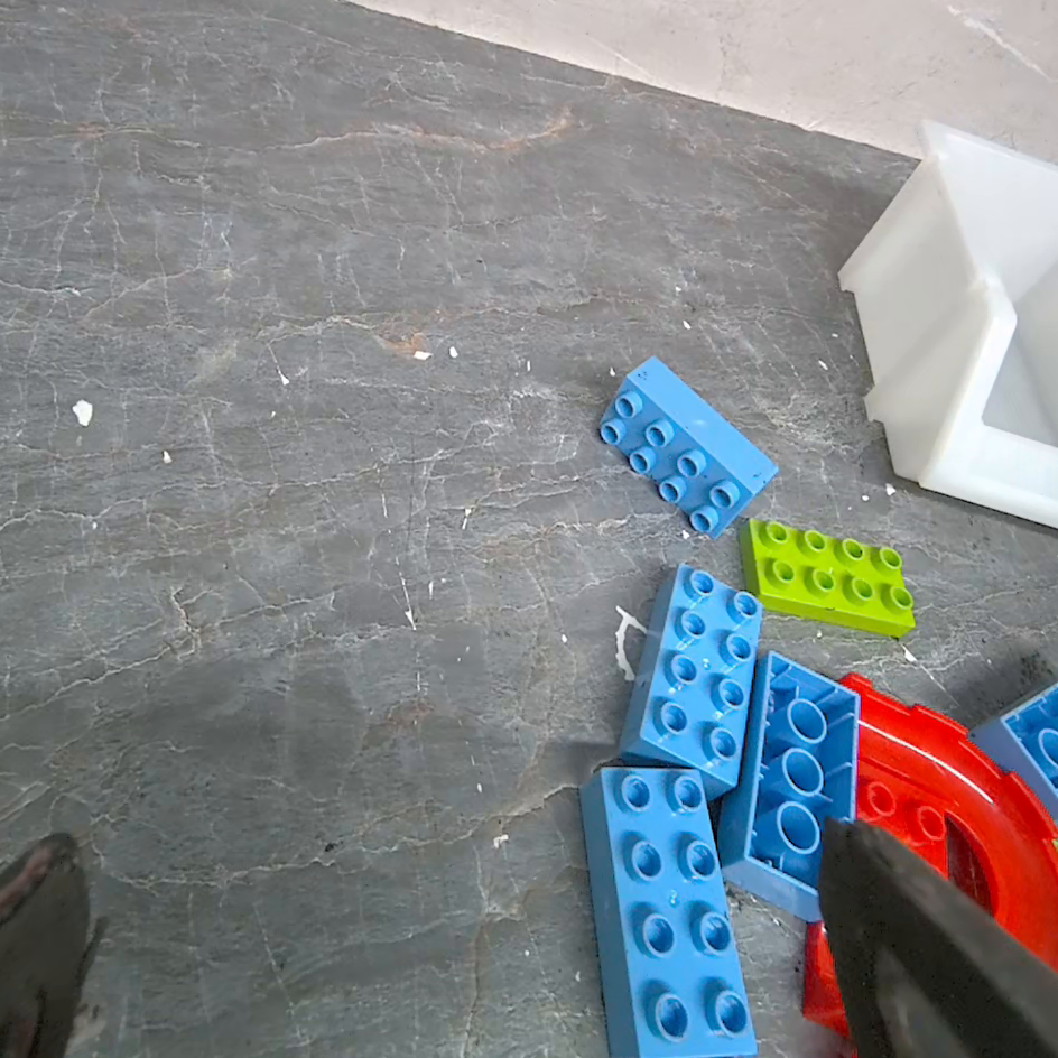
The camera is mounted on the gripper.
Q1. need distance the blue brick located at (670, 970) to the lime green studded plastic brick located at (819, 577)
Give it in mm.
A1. 149 millimeters

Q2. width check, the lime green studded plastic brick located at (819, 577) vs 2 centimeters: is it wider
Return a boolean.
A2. true

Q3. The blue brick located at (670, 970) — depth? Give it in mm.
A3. 191 millimeters

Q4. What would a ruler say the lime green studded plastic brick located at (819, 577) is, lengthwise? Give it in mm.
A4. 67 millimeters

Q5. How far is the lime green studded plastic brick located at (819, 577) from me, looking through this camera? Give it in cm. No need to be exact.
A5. 29 centimeters

